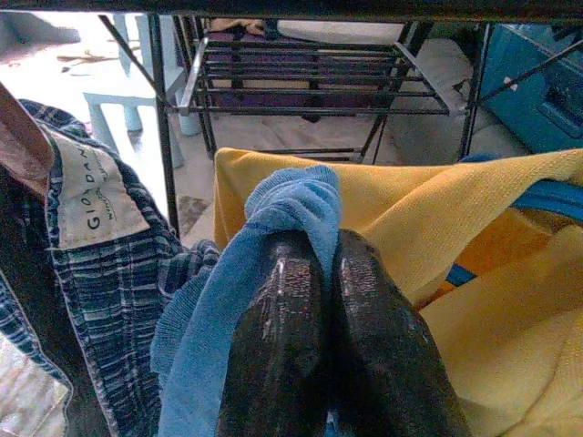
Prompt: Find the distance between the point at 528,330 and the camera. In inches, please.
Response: 4.1 inches from the camera.

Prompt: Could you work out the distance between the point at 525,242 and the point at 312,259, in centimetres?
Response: Close to 7.2 centimetres.

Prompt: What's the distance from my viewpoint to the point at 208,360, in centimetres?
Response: About 10.1 centimetres from the camera.

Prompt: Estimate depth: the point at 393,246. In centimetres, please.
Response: Approximately 10.9 centimetres.

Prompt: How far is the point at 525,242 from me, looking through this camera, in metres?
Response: Around 0.107 metres.

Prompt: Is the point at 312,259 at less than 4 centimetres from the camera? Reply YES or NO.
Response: NO

